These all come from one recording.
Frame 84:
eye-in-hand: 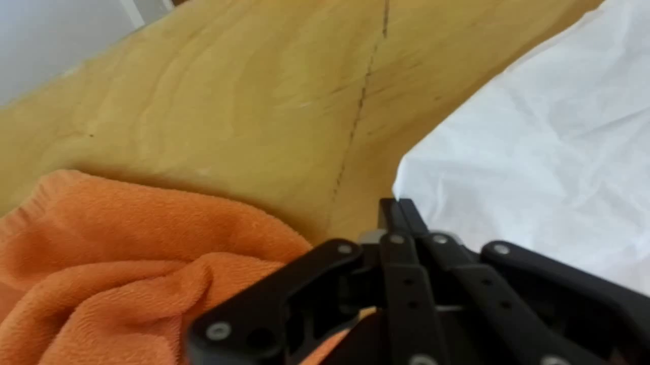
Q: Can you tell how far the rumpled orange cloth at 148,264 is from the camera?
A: Approx. 19.8 cm
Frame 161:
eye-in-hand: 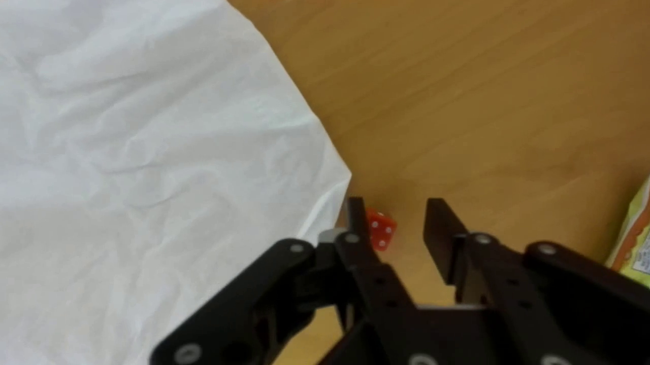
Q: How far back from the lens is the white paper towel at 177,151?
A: Approx. 18.0 cm
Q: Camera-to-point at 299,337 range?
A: Approx. 20.2 cm
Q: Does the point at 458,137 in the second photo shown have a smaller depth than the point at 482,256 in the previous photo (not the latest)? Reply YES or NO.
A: NO
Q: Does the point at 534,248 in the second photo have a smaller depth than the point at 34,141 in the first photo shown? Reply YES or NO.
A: YES
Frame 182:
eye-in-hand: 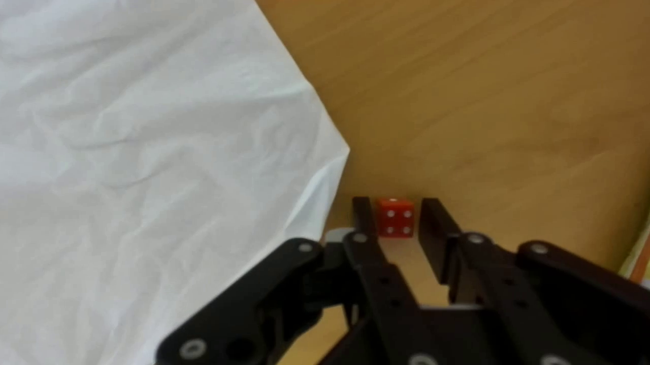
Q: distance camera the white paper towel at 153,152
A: Approx. 16.3 cm
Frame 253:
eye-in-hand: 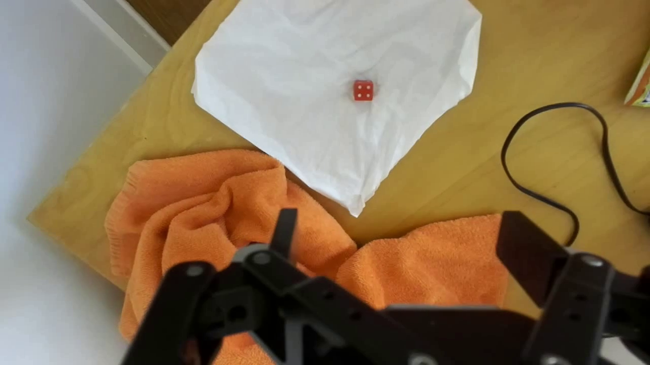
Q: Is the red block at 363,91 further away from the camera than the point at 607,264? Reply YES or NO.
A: YES
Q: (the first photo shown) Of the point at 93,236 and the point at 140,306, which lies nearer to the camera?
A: The point at 140,306
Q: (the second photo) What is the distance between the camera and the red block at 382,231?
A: Approx. 18.2 cm
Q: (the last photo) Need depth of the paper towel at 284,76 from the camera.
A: Approx. 32.0 cm
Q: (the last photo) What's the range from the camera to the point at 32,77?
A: Approx. 62.2 cm
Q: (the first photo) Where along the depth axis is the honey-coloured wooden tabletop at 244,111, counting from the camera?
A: Approx. 18.9 cm
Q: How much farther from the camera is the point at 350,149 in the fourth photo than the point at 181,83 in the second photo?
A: 16.9 cm
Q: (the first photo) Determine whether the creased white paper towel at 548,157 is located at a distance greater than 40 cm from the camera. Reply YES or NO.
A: NO
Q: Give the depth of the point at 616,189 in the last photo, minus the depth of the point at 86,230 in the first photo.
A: 15.4 cm
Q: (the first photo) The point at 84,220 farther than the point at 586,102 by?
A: Approx. 2.7 cm
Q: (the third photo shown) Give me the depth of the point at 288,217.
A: Approx. 16.4 cm
